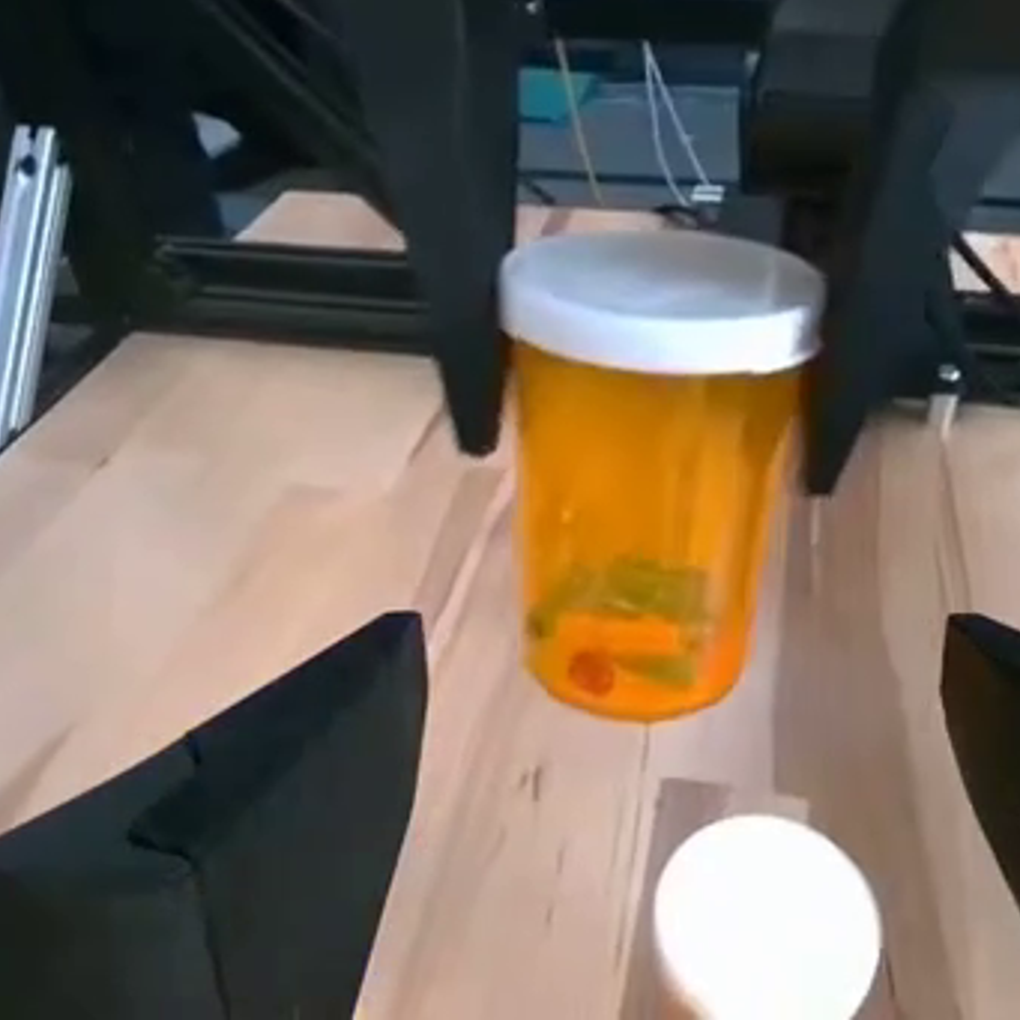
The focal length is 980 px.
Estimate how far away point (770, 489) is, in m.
0.14
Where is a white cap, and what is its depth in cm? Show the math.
Location: (692, 303)
Edges: (504, 303), (821, 303)
Size in the image = 821 − 504 = 317 px
Actual size ≈ 4.1 cm
Depth = focal length × actual size ÷ size in the image = 980 × 4.1 ÷ 317 = 12.7 cm
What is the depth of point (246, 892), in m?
0.07
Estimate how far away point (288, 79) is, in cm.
41.3
